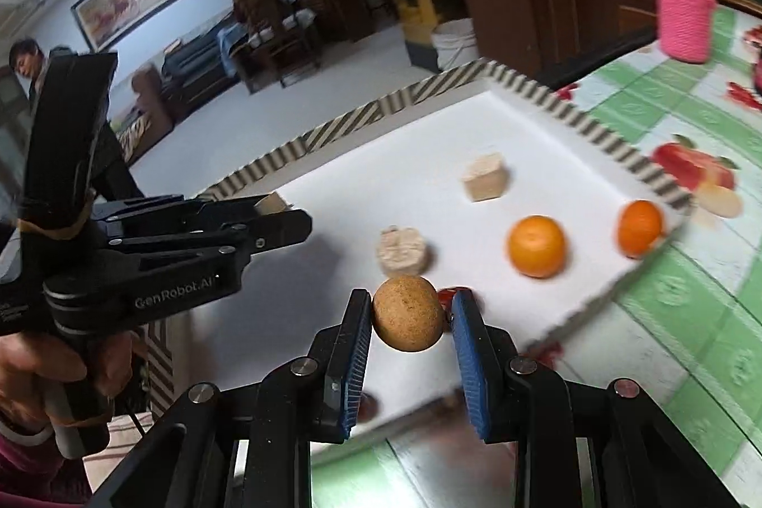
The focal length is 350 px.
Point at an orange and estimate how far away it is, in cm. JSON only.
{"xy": [537, 243], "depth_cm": 16.6}
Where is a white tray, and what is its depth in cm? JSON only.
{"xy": [388, 162], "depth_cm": 27.7}
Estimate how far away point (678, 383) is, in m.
0.116
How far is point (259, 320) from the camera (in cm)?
20.7
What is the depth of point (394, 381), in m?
0.161
